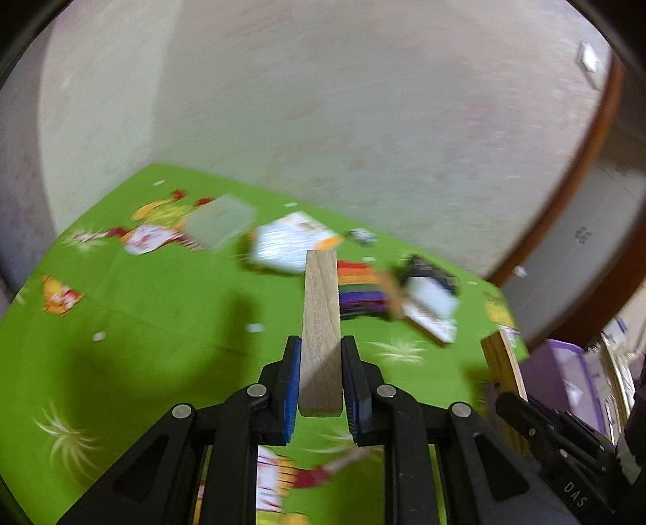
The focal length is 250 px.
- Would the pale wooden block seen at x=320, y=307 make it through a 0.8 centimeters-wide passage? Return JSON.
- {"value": false}
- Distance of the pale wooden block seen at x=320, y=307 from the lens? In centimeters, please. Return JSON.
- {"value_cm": 12.8}
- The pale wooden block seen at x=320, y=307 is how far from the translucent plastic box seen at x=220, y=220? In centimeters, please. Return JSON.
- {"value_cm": 19.0}
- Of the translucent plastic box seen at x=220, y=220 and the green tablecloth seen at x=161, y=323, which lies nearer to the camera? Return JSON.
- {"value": "green tablecloth"}
